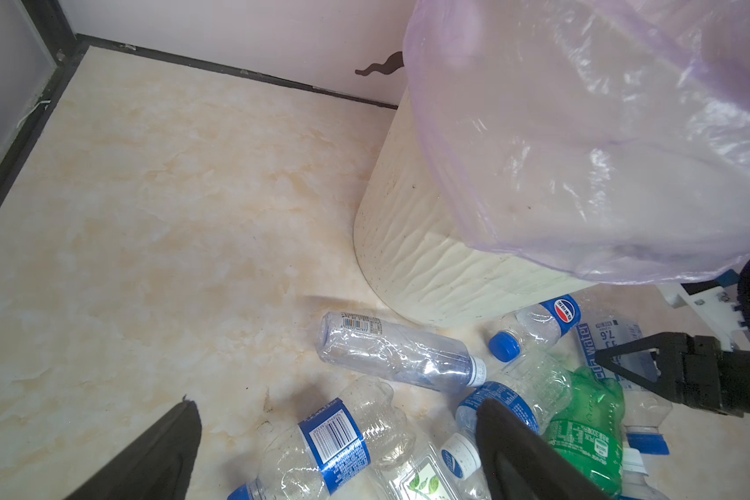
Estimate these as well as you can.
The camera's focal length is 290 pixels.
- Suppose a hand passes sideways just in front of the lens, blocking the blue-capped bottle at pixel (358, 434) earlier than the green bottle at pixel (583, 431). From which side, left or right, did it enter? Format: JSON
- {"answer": "left"}
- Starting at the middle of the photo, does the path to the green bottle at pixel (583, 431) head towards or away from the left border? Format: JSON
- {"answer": "away from"}
